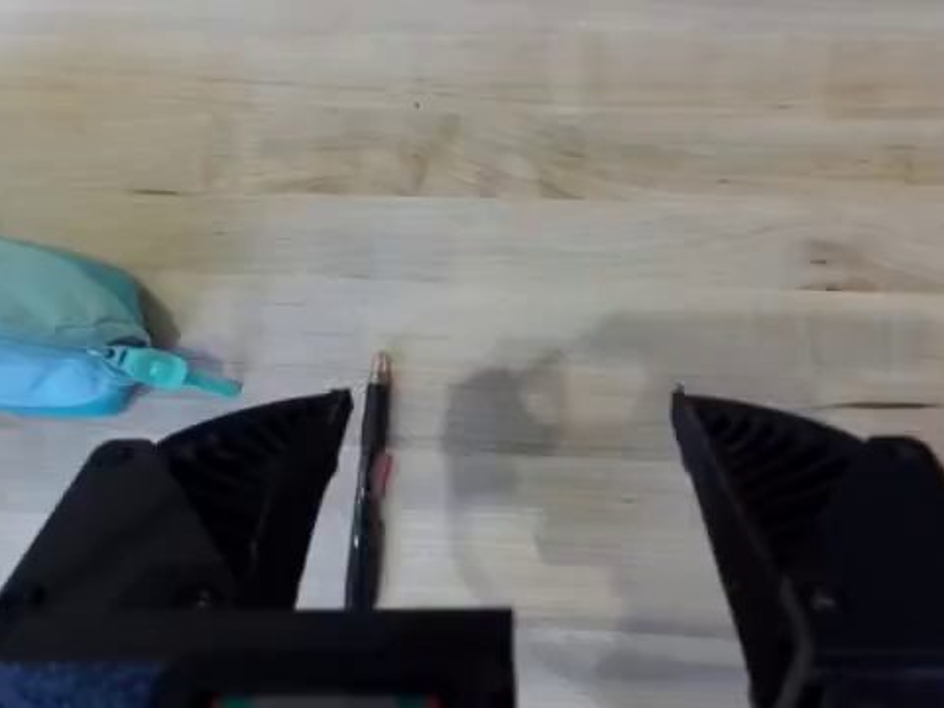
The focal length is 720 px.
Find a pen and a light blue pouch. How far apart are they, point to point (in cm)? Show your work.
Pen: pixel (374, 425), depth ≈ 38.2 cm
Light blue pouch: pixel (4, 317), depth ≈ 32.3 cm
Offset in the image plane ≈ 16.5 cm
Depth offset = 38.2 - 32.3 = 5.9 cm
Straight-line distance = √(offset in the image plane² + depth offset²) = √(16.5² + 5.9²) = 17.5 cm
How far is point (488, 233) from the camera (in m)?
0.390
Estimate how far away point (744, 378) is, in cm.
37.5
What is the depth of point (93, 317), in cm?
34.6
